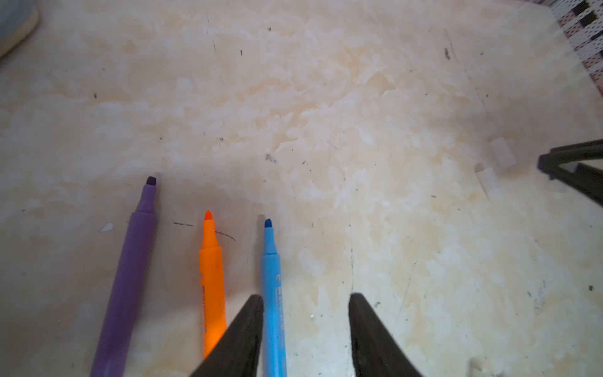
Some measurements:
the purple pen @ (126, 292) side-to-side offset ... 4 in to the left.
the blue pen @ (275, 357) distance (gripper tips) ... 3 in.
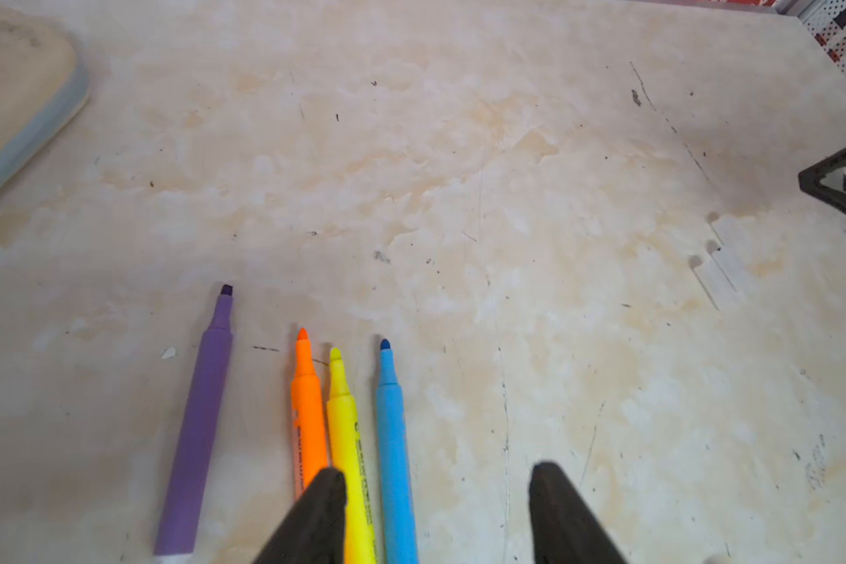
the blue plastic marker pen @ (391, 427) side-to-side offset ... 1 in to the left.
the orange plastic marker pen @ (307, 392) distance (gripper tips) ... 6 in.
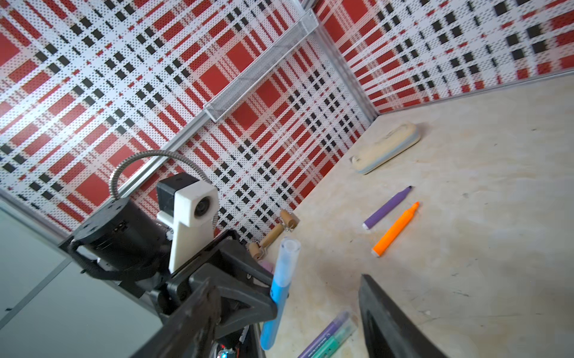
the orange pen @ (407, 215) side-to-side offset ... 8 in to the right.
the blue pen @ (290, 248) distance (gripper tips) ... 2 in.
